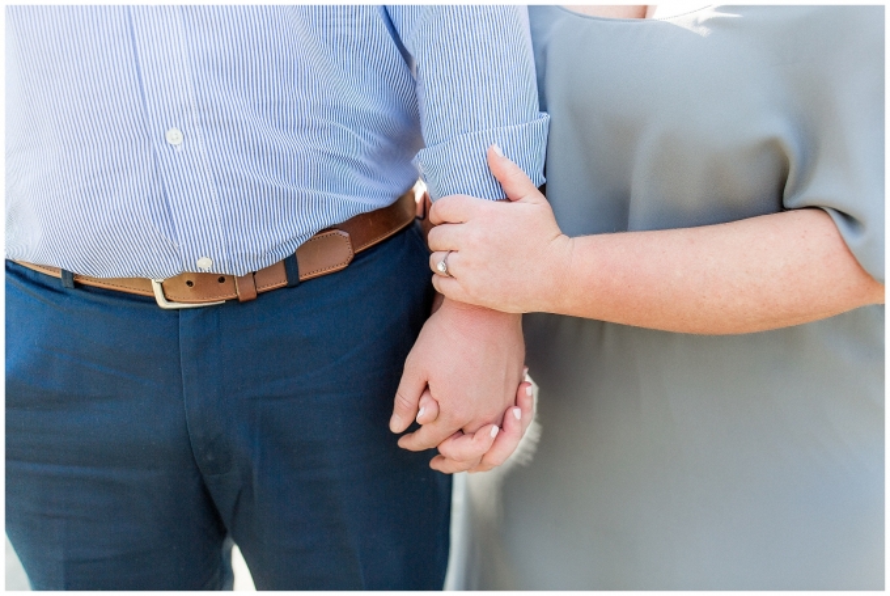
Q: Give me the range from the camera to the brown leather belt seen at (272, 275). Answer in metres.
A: 0.926 metres or so.
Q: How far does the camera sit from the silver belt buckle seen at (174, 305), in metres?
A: Estimated at 0.915 metres.
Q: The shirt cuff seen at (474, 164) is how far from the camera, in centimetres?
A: It's 88.2 centimetres away.
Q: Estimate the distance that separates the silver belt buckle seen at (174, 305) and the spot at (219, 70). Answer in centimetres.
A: Straight line: 20.7 centimetres.
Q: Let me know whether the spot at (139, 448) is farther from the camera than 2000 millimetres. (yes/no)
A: No
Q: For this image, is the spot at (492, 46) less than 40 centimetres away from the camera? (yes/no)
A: No
